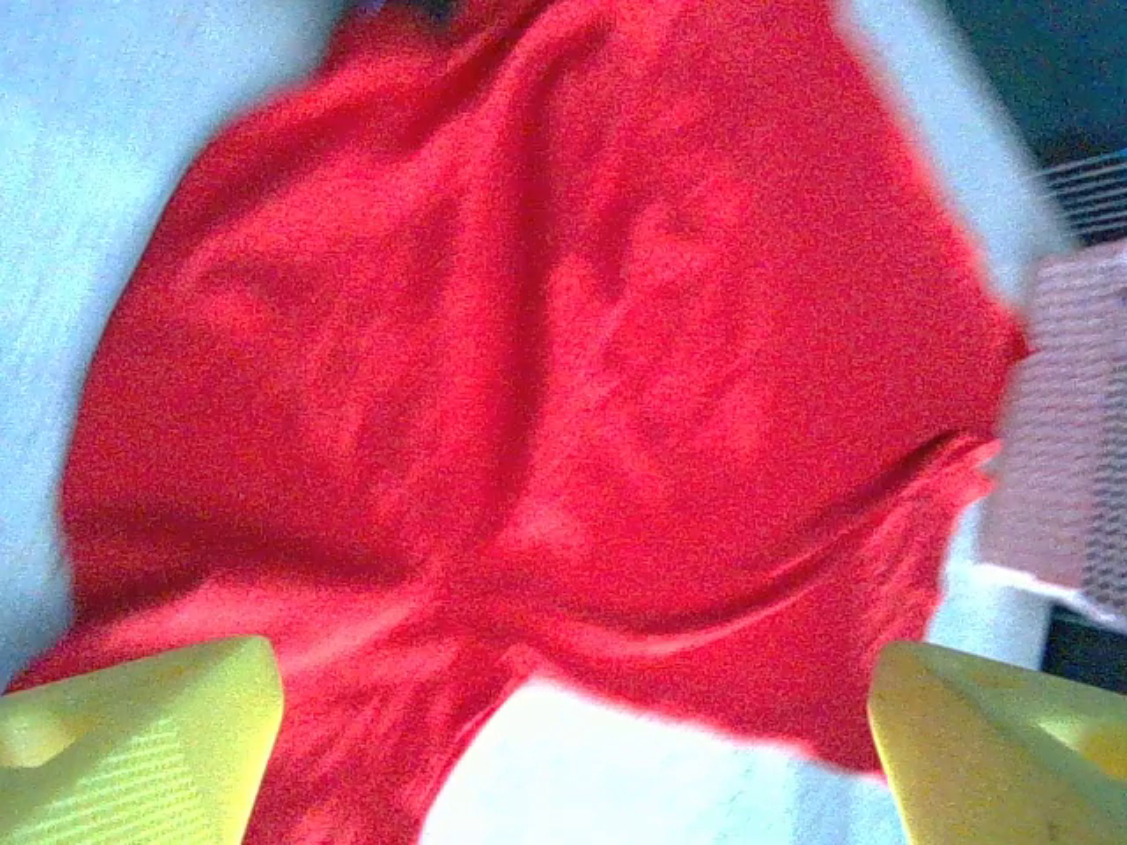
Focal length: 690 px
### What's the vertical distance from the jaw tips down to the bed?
20.0 cm

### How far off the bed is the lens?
27.2 cm

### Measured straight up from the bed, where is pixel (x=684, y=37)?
0.0 cm

